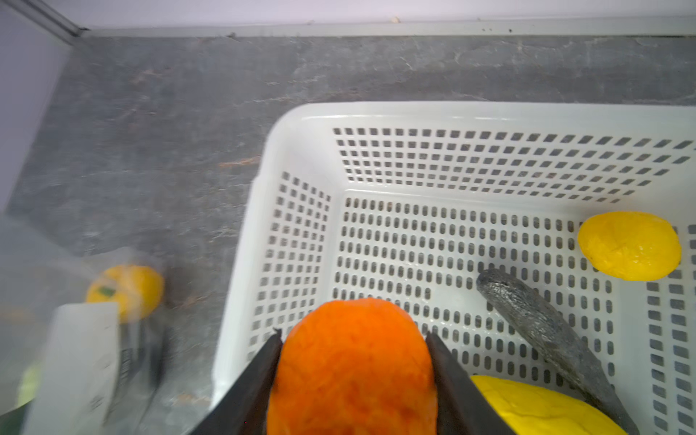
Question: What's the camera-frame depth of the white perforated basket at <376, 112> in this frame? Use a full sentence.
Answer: The distance from the camera to the white perforated basket at <376, 112> comes out to 0.186 m.

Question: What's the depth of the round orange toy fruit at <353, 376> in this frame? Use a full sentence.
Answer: The distance from the camera to the round orange toy fruit at <353, 376> comes out to 0.069 m.

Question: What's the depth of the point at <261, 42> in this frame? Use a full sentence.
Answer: The distance from the camera to the point at <261, 42> comes out to 0.366 m.

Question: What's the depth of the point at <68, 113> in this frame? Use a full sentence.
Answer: The distance from the camera to the point at <68, 113> comes out to 0.430 m.

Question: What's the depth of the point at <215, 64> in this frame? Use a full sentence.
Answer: The distance from the camera to the point at <215, 64> comes out to 0.377 m.

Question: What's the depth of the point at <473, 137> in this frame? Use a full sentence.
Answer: The distance from the camera to the point at <473, 137> comes out to 0.184 m.

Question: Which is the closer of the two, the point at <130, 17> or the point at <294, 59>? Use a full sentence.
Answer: When the point at <130, 17> and the point at <294, 59> are compared by distance to the camera, the closer is the point at <294, 59>.

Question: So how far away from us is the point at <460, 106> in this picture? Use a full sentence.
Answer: The point at <460, 106> is at a depth of 0.172 m.

